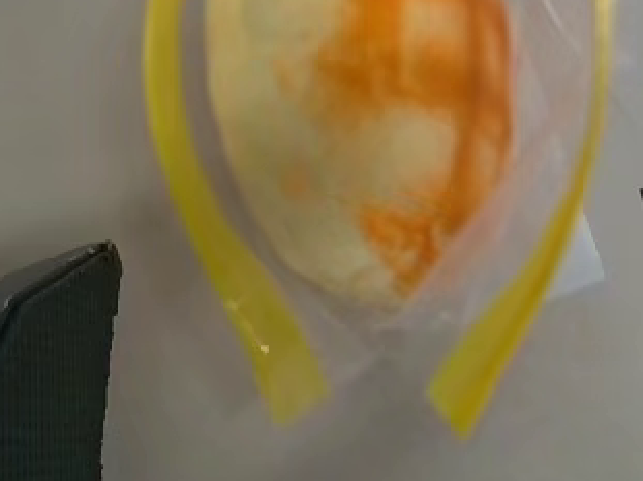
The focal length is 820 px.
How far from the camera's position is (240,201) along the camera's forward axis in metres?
0.170

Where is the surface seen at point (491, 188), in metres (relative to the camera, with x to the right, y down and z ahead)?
(0.032, -0.010, 0.155)

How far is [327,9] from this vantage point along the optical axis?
0.453 ft

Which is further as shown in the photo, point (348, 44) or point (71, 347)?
point (348, 44)

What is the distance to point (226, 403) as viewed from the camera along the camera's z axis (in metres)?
0.151

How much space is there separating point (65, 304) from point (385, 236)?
73 millimetres

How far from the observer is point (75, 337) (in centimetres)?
9.0

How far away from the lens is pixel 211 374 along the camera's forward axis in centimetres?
15.2

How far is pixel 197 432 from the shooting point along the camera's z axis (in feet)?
0.480

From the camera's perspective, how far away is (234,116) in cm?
14.7

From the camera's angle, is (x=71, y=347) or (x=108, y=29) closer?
(x=71, y=347)

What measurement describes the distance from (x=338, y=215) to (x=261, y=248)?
0.026m

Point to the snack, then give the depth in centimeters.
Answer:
(360, 79), 13.8 centimeters

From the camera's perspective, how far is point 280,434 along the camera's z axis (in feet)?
0.506

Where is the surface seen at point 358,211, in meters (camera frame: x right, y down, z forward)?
(0.007, -0.005, 0.148)

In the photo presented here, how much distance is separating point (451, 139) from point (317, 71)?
2.7 cm

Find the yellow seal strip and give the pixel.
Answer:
(166,56)

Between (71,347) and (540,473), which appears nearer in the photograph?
(71,347)
